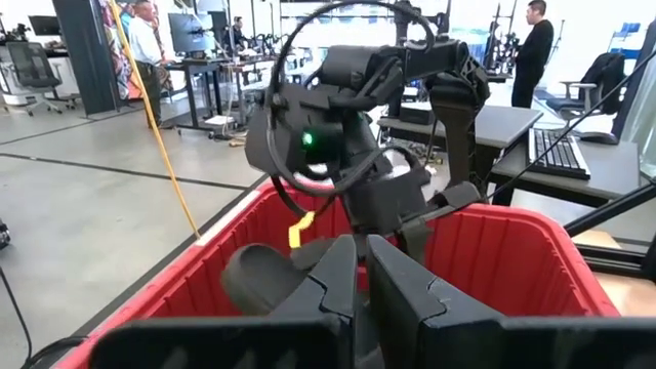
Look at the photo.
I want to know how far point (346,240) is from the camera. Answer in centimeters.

10cm

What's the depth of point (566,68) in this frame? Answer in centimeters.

416cm

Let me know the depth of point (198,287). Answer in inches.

15in

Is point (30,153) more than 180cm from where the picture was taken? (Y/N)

Y

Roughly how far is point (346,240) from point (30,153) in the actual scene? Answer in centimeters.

485cm

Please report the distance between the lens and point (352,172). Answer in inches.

12in

